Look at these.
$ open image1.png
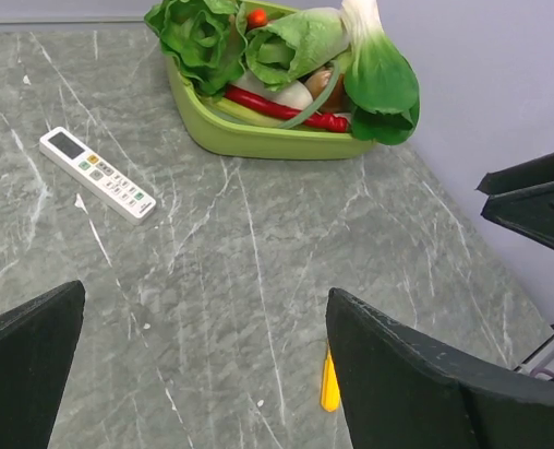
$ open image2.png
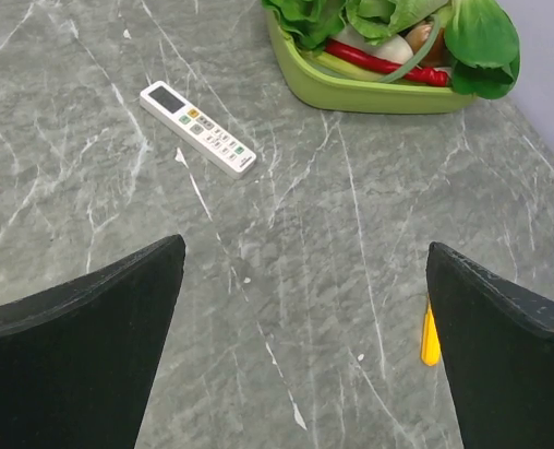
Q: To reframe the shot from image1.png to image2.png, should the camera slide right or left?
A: Left
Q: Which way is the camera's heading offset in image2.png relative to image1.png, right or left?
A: Left
